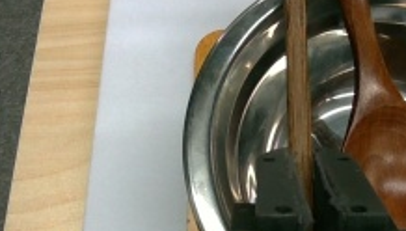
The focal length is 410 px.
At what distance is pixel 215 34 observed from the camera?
19.1 centimetres

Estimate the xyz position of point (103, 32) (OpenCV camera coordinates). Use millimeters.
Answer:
(-51, -43, 231)

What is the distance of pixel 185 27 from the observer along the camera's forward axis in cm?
20.1

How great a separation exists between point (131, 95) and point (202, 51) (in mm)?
37

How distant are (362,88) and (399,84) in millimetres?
31

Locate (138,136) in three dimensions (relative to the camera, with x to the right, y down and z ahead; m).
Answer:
(-0.026, 0.009, 0.177)

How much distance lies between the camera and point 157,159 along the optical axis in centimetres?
17.2

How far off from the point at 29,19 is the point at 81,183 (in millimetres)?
1023

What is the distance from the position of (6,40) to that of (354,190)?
1.138 m

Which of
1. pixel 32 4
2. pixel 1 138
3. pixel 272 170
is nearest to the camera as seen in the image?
pixel 272 170

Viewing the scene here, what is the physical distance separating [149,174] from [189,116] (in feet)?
0.181

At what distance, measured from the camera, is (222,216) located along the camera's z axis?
0.107 metres

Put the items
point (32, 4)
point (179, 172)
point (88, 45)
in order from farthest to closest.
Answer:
point (32, 4) → point (88, 45) → point (179, 172)

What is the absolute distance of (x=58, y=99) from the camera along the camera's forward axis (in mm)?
214

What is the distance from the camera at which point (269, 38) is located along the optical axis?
0.140 m

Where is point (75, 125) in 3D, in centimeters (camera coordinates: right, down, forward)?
(-6.0, 0.6, 20.6)

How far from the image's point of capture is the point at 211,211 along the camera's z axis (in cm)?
10.8

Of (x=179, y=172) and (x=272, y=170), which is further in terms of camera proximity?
(x=179, y=172)

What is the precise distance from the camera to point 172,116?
18.0cm

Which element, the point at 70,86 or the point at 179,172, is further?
the point at 70,86

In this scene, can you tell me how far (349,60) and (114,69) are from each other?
0.342 ft

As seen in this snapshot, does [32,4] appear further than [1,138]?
Yes

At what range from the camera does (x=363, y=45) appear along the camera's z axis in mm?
132
